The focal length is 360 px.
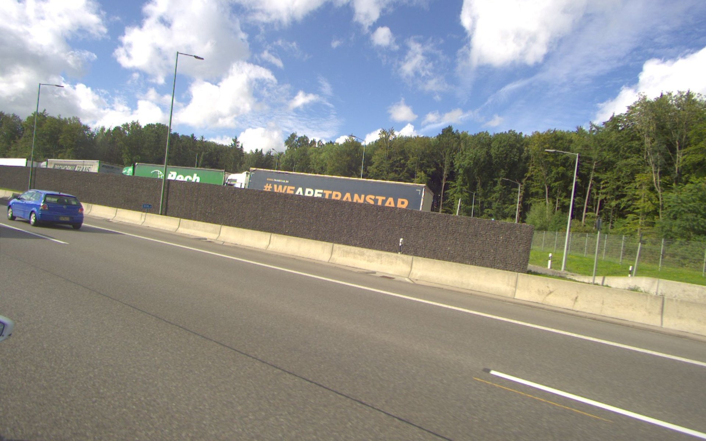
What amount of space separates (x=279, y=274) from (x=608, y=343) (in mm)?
7827

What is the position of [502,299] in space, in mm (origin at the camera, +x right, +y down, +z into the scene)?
(4387, 1958, 10731)

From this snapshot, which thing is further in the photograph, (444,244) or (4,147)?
(4,147)

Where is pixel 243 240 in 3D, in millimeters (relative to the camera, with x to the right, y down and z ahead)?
(-5351, 480, 17520)

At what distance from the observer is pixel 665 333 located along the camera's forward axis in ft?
28.8

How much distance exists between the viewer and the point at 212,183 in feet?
82.9

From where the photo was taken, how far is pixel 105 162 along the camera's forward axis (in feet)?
134

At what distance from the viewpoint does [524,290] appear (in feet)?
36.4

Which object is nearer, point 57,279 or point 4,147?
point 57,279

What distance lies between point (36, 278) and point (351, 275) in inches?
314

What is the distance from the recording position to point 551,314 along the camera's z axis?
9.50 meters

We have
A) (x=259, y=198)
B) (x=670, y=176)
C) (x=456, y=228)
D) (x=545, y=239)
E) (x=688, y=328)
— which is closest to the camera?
(x=688, y=328)

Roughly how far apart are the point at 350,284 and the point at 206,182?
24995mm

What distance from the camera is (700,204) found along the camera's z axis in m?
34.0

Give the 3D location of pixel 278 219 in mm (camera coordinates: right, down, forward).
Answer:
(-4776, -672, 22888)

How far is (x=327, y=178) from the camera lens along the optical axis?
24929 mm

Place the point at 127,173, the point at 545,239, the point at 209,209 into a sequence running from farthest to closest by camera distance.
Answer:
the point at 545,239, the point at 127,173, the point at 209,209

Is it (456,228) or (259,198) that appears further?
(259,198)

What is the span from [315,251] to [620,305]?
10481 mm

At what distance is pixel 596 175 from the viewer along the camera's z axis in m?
76.0

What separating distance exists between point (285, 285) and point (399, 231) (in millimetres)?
12265

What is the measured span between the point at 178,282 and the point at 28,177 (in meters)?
49.3

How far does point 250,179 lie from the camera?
27.6m
